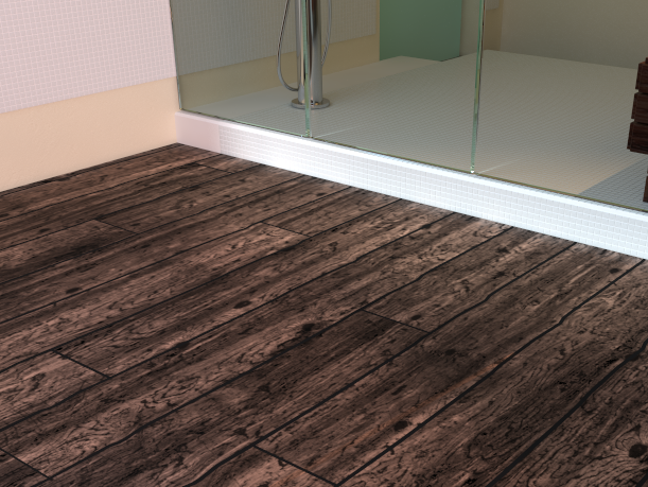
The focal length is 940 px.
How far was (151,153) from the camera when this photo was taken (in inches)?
144

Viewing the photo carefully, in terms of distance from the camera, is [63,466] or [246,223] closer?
[63,466]

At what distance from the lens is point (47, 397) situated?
199 cm

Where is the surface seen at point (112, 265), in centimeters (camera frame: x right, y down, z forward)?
(-58, 6, 263)

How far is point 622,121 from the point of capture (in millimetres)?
2547

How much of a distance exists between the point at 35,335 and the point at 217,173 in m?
1.28

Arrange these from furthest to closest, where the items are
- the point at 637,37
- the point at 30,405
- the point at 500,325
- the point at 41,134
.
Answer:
1. the point at 41,134
2. the point at 637,37
3. the point at 500,325
4. the point at 30,405

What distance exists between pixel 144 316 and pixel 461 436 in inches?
35.4

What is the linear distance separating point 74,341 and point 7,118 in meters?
1.26

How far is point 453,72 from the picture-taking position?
9.37 feet

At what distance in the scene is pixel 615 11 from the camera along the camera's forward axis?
2.46m

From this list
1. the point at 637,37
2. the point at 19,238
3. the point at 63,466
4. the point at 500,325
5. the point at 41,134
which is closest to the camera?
the point at 63,466

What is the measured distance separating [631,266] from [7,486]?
5.57 feet

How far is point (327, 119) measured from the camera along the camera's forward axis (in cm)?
326

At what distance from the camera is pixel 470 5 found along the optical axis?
2.75 metres

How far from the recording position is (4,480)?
173cm

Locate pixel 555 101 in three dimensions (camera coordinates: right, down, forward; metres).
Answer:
(0.66, -0.40, 2.66)

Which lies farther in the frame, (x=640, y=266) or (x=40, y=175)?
(x=40, y=175)

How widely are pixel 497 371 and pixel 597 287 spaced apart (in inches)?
21.6

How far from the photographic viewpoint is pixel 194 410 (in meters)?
1.93

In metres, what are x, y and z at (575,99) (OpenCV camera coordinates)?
(0.71, -0.40, 2.62)

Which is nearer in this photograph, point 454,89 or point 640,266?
point 640,266

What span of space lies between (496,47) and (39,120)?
1.58m
